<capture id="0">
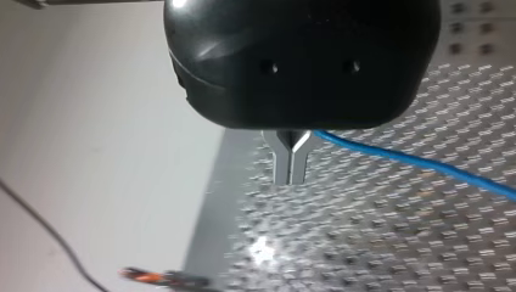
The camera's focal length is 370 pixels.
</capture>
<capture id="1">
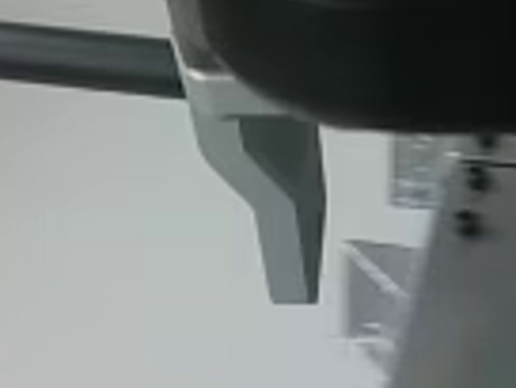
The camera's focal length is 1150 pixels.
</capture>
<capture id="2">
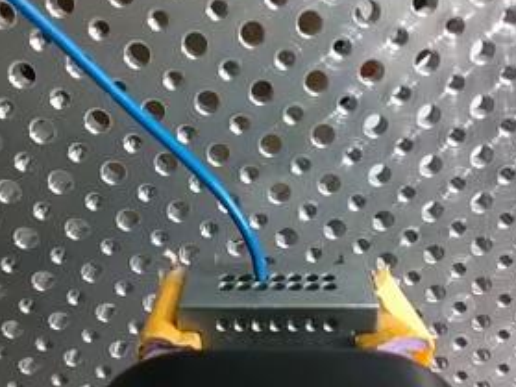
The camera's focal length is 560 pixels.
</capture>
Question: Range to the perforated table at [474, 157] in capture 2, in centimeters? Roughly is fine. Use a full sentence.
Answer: The distance between the lens and the perforated table at [474, 157] in capture 2 is 22 cm.

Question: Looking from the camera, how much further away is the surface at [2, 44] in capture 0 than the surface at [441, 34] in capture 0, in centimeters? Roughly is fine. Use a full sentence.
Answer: Depth-wise, the surface at [2, 44] in capture 0 exceeds the surface at [441, 34] in capture 0 by 29 cm.

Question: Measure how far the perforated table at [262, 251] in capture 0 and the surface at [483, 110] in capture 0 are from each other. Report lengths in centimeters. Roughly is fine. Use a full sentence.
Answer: Between the perforated table at [262, 251] in capture 0 and the surface at [483, 110] in capture 0, the distance is 27 cm.

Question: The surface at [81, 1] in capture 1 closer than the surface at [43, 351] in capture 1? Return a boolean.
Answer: False

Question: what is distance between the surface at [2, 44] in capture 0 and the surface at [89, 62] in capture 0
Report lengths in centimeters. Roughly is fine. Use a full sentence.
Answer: The surface at [2, 44] in capture 0 and the surface at [89, 62] in capture 0 are 24 cm apart.

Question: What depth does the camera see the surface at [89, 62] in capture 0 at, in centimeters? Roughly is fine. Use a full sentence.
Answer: The surface at [89, 62] in capture 0 lies at roughly 62 cm from the camera.

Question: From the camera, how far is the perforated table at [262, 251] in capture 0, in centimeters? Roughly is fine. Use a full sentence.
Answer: The image puts the perforated table at [262, 251] in capture 0 at a depth of 38 cm.

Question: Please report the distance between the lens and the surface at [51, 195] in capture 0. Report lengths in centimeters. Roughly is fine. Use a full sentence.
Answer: From the lens, the surface at [51, 195] in capture 0 is about 51 cm away.

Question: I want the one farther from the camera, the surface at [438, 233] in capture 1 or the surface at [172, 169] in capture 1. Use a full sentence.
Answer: From the camera's viewpoint, the farther of the surface at [438, 233] in capture 1 and the surface at [172, 169] in capture 1 is the surface at [172, 169] in capture 1.

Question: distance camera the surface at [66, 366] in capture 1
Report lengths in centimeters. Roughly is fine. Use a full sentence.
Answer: The surface at [66, 366] in capture 1 sits 127 cm from the camera.

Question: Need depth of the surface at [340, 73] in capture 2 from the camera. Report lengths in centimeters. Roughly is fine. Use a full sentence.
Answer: From where the picture was taken, the surface at [340, 73] in capture 2 is about 20 cm away.

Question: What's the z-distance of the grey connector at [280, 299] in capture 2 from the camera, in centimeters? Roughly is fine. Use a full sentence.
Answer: The estimated depth of the grey connector at [280, 299] in capture 2 from the camera is 12 cm.

